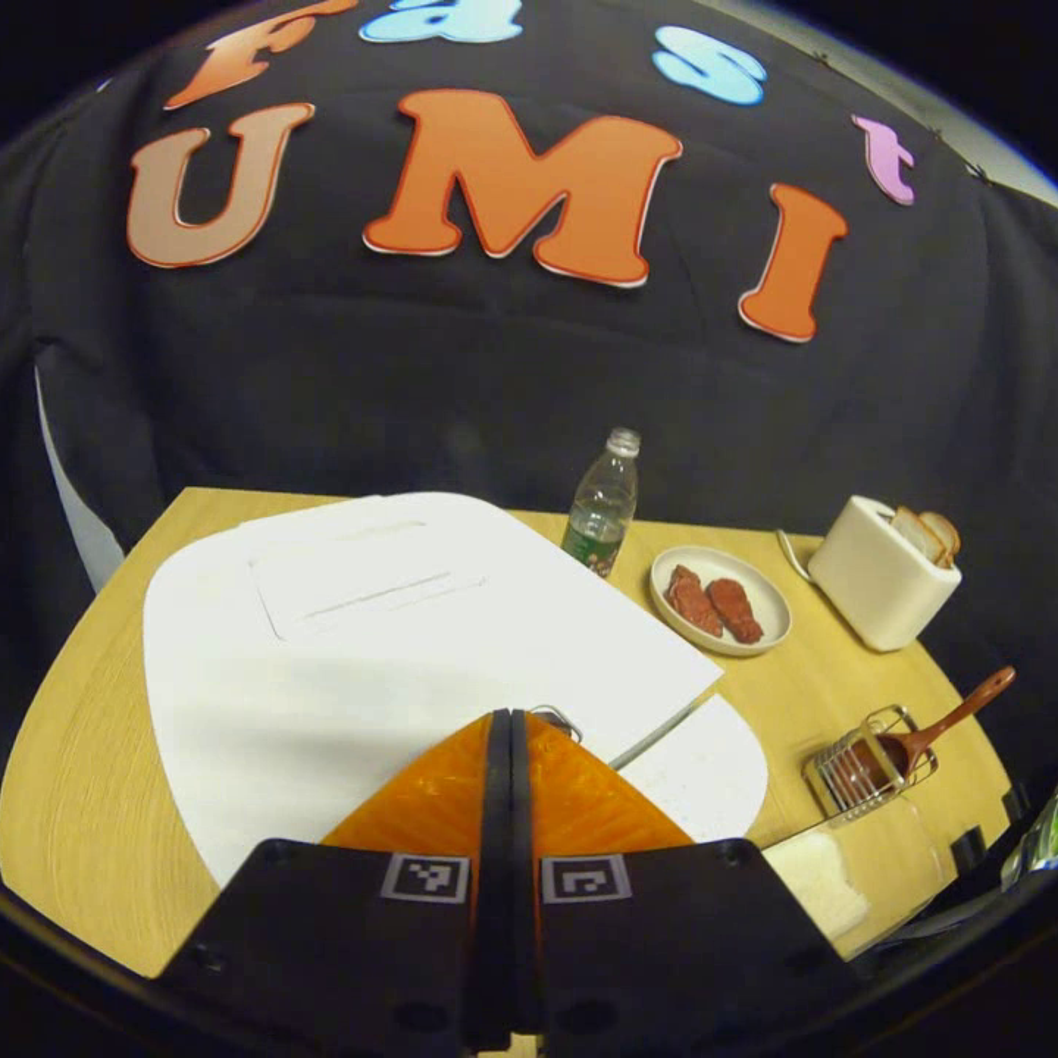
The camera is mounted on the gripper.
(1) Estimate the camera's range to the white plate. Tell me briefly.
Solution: Roughly 51.5 centimetres.
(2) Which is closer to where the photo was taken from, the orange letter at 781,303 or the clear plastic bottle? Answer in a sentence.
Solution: The closer one is the clear plastic bottle.
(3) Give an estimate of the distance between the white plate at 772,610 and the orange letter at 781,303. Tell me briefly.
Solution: About 48.0 centimetres.
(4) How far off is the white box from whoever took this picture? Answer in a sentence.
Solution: The camera is 45.2 centimetres from the white box.
